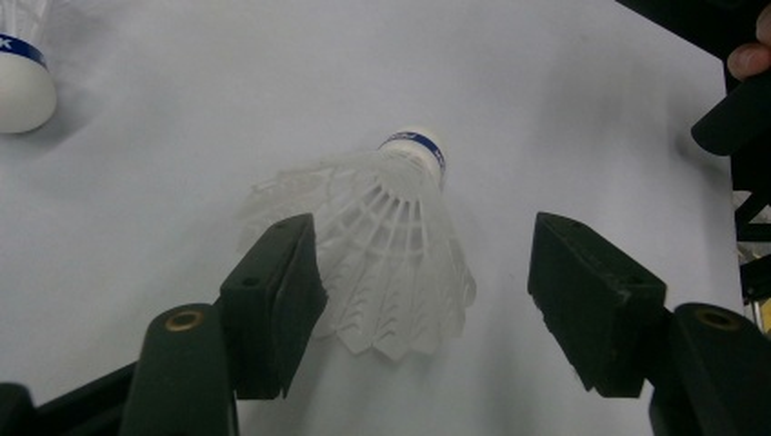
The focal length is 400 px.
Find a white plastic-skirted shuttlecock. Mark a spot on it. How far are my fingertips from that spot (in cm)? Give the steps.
Where the fingertips would meet: pixel (419, 244), depth: about 11.4 cm
White plastic-skirted shuttlecock: pixel (397, 278), depth: about 13.8 cm
Ahead = object depth - fingertip depth = 13.8 - 11.4 = 2.4 cm
Right of the fingertips: about -0.6 cm
Down from the fingertips: about 1.4 cm
Total distance = sqrt(ahead^2 + right^2 + down^2) = sqrt(2.4^2 + (-0.6)^2 + 1.4^2) = 2.8 cm
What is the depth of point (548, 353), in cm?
13.9
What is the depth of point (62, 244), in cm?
11.4
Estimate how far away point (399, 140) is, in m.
0.137
